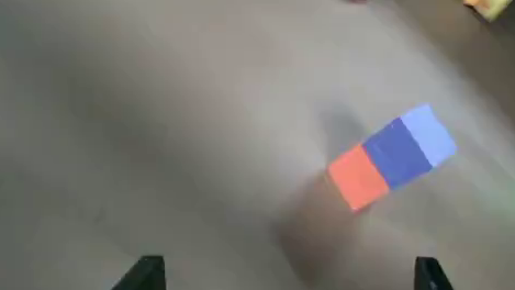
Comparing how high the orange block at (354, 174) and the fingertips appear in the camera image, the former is higher.
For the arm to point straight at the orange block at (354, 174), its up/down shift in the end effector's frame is 4.7 cm down.
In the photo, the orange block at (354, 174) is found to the right of the gripper.
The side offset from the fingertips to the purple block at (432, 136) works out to 12.3 cm right.
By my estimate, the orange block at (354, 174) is 48.9 cm from the camera.
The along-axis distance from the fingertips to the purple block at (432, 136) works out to 28.8 cm.
